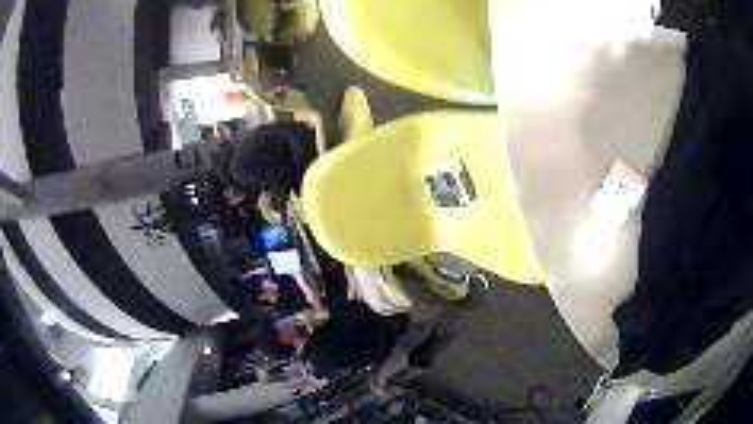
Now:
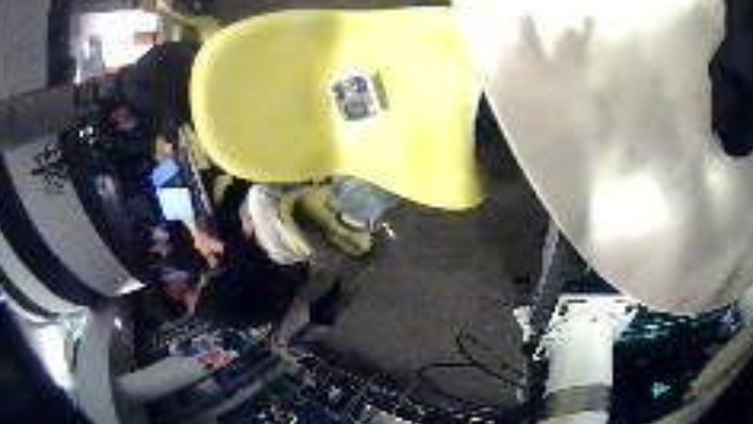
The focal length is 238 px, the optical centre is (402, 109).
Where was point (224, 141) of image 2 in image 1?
[336, 239]
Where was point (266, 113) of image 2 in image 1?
[370, 211]
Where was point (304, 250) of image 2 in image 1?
[404, 302]
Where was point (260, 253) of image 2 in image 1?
[363, 307]
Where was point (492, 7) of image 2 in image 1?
[552, 230]
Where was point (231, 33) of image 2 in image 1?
[334, 155]
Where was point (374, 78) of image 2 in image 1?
[462, 173]
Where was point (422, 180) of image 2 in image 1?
[511, 261]
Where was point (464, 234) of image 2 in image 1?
hidden
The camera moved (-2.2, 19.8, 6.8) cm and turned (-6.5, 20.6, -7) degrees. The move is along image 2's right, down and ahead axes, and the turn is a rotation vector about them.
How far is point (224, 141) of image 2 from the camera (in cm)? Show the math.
In image 1: (336, 239)
Lens distortion: too large to triangulate
Depth ≈ 48.4 cm
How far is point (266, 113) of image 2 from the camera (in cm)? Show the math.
In image 1: (370, 211)
Lens distortion: too large to triangulate
Depth ≈ 56.9 cm
